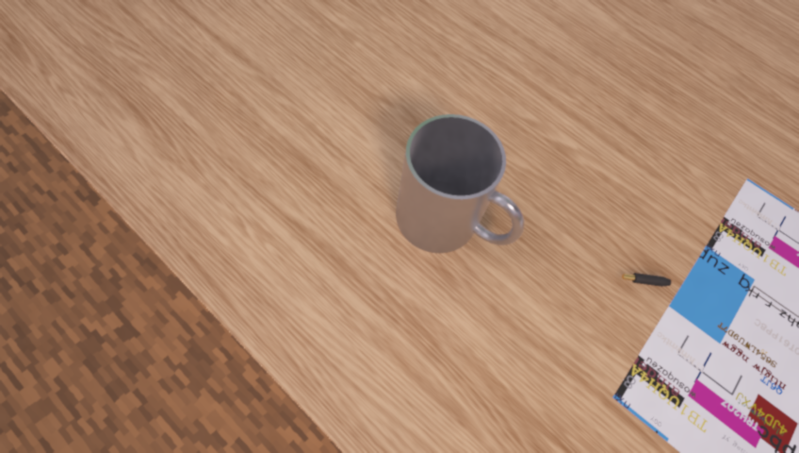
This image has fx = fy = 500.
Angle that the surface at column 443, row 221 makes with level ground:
90 degrees
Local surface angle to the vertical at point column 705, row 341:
90 degrees
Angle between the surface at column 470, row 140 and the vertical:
0 degrees
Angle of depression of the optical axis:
64 degrees
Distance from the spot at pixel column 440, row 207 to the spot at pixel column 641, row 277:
8.5 inches
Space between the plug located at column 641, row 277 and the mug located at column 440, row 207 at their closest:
4.7 inches
